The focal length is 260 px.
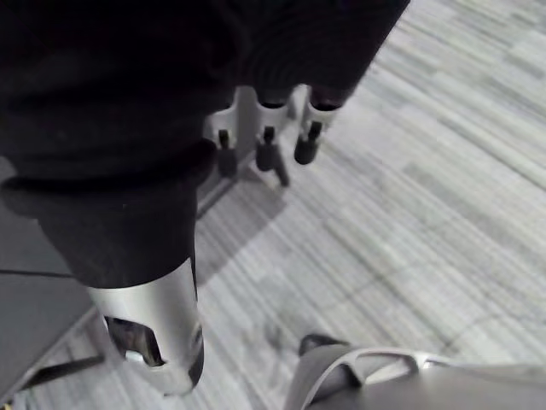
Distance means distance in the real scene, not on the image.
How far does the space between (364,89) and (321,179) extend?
0.928 feet

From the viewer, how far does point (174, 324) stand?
0.081 m

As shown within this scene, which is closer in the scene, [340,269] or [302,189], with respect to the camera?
[340,269]

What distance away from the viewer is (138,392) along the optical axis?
617 millimetres

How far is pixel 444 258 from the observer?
0.514m

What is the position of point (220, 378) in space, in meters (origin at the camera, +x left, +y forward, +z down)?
(0.104, 0.569, 0.368)

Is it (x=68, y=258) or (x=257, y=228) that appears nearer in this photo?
(x=68, y=258)

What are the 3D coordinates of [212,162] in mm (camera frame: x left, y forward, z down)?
(15, 71, -14)

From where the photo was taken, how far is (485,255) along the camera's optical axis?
495 millimetres

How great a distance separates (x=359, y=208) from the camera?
1.945 feet

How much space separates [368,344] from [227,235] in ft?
1.324

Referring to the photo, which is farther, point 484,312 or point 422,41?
point 422,41

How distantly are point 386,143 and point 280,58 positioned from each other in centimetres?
64.3

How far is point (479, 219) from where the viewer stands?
20.39 inches

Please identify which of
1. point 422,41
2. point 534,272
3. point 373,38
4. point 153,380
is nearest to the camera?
point 373,38

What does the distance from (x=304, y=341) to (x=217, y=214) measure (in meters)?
0.380

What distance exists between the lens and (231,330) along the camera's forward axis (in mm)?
594

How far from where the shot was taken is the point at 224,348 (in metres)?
0.587

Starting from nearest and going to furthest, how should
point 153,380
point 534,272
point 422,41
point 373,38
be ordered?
point 373,38, point 153,380, point 534,272, point 422,41

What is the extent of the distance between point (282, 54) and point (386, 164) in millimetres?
616

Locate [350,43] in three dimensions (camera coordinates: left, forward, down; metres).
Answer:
(-0.020, 0.063, -0.042)

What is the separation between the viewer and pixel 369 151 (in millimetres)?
629

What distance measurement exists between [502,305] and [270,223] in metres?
0.484
